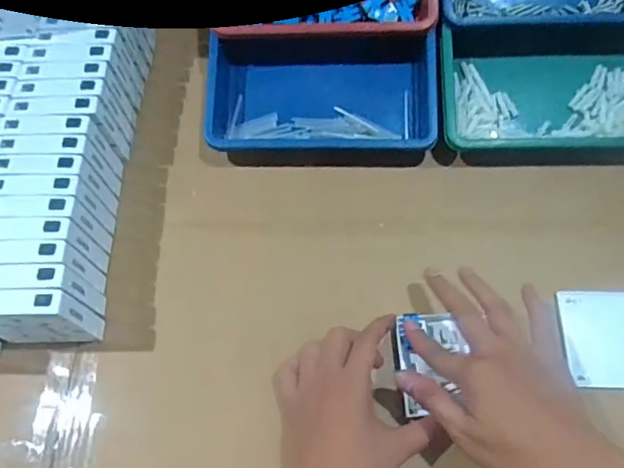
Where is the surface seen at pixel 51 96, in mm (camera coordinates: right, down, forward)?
(-247, -131, 507)

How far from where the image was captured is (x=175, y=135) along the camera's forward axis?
58.3 centimetres

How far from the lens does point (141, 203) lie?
54.7 cm

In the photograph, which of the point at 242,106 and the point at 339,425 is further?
the point at 242,106

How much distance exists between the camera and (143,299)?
1.654 feet

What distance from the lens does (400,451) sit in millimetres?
403

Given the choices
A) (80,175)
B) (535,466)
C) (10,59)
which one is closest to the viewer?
(535,466)

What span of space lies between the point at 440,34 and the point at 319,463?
0.422 meters

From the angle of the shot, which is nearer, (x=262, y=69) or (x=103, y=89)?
(x=103, y=89)

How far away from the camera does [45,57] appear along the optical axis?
1.724 feet

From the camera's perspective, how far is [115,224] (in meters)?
0.535

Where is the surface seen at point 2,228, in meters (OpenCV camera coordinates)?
(-0.262, -0.005, 0.454)

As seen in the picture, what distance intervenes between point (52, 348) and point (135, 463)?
5.36 inches

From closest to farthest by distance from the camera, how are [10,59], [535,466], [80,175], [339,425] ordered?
[535,466], [339,425], [80,175], [10,59]

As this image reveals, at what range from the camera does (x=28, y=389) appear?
18.93 inches

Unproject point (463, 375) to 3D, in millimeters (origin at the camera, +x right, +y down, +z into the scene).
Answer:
(113, 105, 385)

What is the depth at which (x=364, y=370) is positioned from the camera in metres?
0.410

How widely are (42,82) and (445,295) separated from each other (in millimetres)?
428

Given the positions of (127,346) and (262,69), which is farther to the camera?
(262,69)

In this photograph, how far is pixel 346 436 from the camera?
38.8 cm

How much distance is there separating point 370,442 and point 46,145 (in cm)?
38.0

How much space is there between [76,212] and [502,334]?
0.373 meters

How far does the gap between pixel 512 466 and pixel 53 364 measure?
1.302 feet
